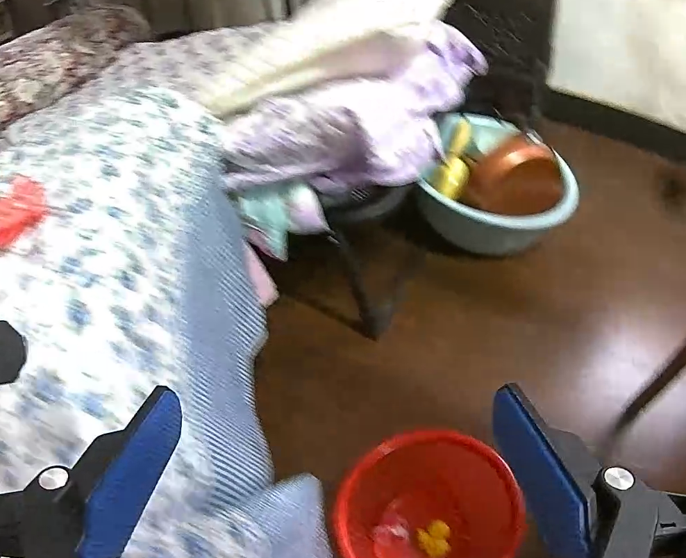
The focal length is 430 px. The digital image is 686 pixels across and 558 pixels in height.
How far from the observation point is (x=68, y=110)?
99.2 cm

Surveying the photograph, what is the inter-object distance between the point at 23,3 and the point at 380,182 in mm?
3382

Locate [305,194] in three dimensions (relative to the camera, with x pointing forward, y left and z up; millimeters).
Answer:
(564, 50, 113)

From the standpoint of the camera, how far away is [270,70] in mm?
529

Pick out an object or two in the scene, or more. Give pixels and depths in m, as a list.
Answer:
- dark wooden floor (580, 330): 0.745 m
- pale blue basin (501, 237): 0.799 m
- brown bowl (521, 181): 0.776 m
- red trash basket (431, 518): 0.537 m

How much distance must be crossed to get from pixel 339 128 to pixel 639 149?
125.4 cm

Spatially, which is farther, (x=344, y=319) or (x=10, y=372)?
(x=344, y=319)

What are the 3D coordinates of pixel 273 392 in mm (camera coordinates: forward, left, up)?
(726, 120, -199)

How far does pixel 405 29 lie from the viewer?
46.9 cm

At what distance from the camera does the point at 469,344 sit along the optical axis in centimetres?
75.5

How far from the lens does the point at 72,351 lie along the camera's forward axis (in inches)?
7.65

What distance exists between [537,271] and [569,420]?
34.0 cm

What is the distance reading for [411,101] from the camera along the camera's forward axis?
54.2 cm

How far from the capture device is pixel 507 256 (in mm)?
886

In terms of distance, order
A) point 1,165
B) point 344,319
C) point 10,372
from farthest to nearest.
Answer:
point 344,319 > point 1,165 > point 10,372

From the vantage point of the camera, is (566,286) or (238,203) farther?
(566,286)

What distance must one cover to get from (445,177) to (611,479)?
0.832 metres

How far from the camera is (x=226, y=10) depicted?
1405 millimetres
